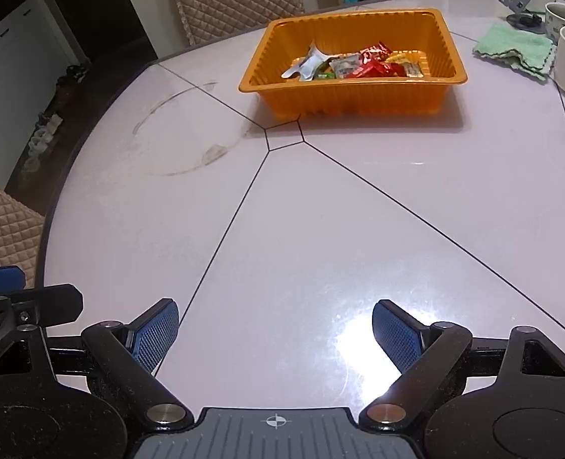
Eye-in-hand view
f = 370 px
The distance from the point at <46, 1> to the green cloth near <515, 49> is 335.1 centimeters.
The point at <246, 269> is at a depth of 37.3 centimeters.
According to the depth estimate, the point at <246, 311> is 34.7 centimeters from the camera.
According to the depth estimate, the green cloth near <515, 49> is 44.0 centimeters from the camera.
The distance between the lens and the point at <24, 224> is 91.7 centimeters.
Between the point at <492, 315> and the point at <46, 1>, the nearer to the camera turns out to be the point at <492, 315>.
